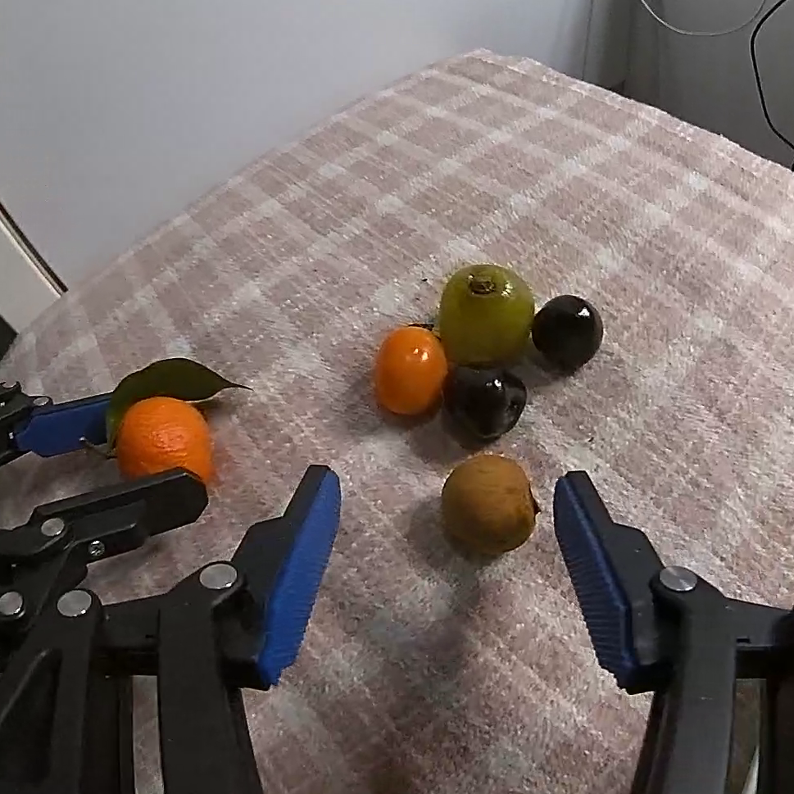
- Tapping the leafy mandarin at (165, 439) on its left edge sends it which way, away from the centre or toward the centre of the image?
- toward the centre
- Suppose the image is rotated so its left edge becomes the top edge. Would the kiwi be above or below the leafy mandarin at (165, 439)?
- below
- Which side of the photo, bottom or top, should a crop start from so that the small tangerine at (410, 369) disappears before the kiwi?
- top
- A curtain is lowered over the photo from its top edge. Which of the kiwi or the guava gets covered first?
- the guava
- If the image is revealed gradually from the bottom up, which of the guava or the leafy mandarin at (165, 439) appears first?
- the leafy mandarin
